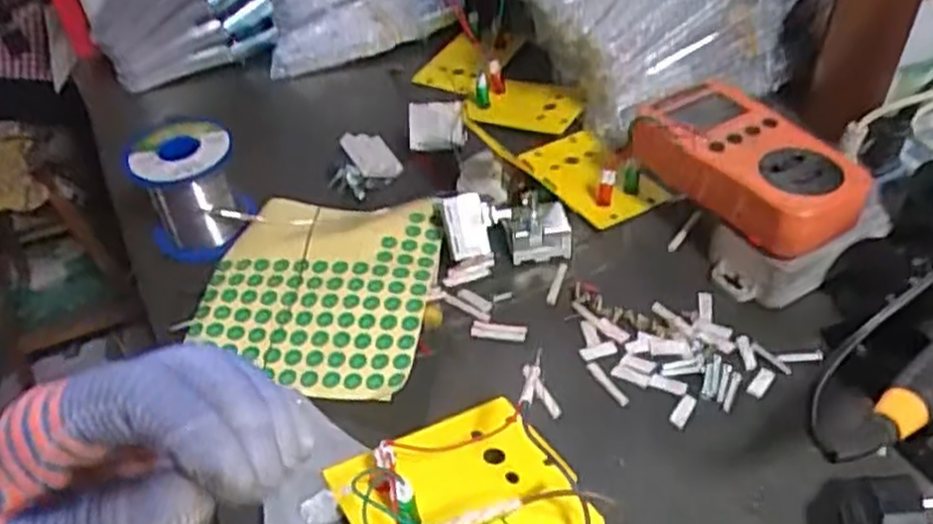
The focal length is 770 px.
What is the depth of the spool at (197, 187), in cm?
49.3
